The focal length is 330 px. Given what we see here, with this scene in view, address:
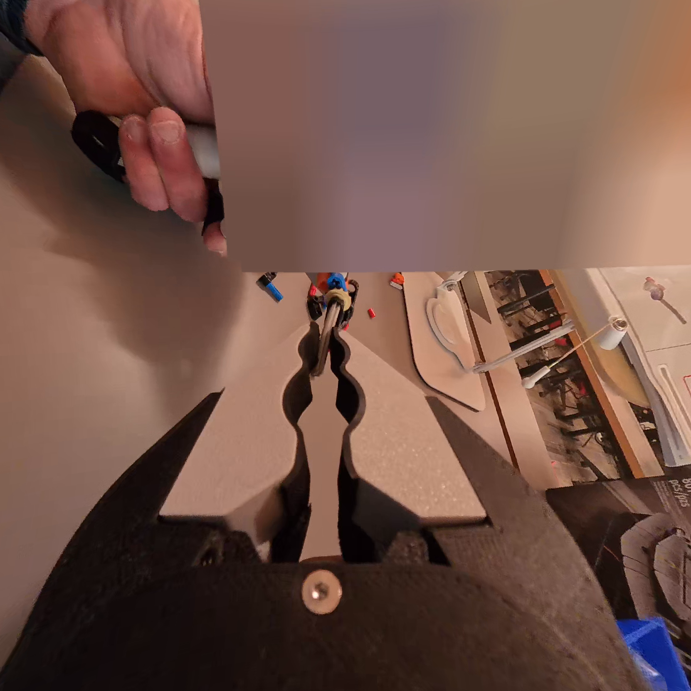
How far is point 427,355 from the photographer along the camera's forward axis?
0.418m

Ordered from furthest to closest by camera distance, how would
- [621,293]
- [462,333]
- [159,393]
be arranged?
[462,333], [621,293], [159,393]

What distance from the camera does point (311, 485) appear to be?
0.221 meters

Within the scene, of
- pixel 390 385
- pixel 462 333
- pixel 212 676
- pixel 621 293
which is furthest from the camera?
pixel 462 333

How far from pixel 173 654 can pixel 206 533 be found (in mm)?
19

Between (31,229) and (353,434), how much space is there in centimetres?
19.9

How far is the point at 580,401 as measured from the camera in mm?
4324

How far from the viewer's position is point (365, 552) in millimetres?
225

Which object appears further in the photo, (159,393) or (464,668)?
(159,393)

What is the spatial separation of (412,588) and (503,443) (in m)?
0.495

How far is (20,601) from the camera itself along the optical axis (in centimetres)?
10.9

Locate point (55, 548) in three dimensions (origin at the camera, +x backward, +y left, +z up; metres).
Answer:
(-0.122, 0.115, -0.081)

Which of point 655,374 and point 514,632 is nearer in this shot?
point 514,632

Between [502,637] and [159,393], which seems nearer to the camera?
[502,637]

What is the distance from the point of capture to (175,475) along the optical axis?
0.221 feet

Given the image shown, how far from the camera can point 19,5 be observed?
0.156 metres

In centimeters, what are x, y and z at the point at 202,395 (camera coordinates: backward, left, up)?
(-19.3, 8.6, -3.1)

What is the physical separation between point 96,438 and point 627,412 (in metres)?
2.131

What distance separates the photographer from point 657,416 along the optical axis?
29.8 cm

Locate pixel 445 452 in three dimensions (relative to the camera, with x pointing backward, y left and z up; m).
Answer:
(-0.077, -0.023, -0.025)

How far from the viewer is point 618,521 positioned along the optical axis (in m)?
0.441

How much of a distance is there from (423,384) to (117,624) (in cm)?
36.6
